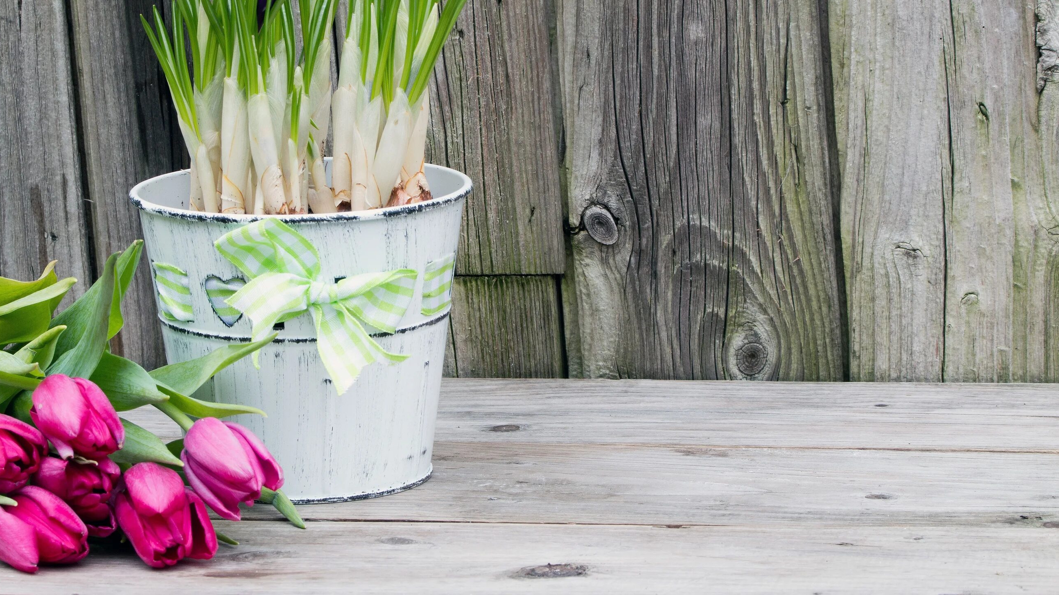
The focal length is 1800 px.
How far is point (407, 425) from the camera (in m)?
0.782
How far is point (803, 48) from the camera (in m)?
0.897
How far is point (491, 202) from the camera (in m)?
0.931
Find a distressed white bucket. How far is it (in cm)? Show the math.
Pixel: (292, 363)
Edge pixels: (186, 172), (424, 479)
Size in the image = √((424 - 186)² + (479 - 172)²) = 388 px
Actual size ≈ 16.6 cm
Distance = focal length × actual size / size in the image = 1800 × 16.6 / 388 = 77.0 cm
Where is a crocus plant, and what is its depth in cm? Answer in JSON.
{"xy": [289, 18], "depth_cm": 77.1}
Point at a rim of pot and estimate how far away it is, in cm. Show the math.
Pixel: (301, 217)
Edge pixels: (132, 203), (473, 188)
Size in the image = √((473 - 132)² + (203 - 188)²) = 341 px
Actual size ≈ 14.6 cm
Distance = focal length × actual size / size in the image = 1800 × 14.6 / 341 = 77.1 cm
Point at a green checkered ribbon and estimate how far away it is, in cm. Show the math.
Pixel: (306, 291)
Edge pixels: (218, 239), (407, 355)
Size in the image = √((407 - 218)² + (355 - 239)²) = 222 px
Actual size ≈ 9.1 cm
Distance = focal length × actual size / size in the image = 1800 × 9.1 / 222 = 73.8 cm
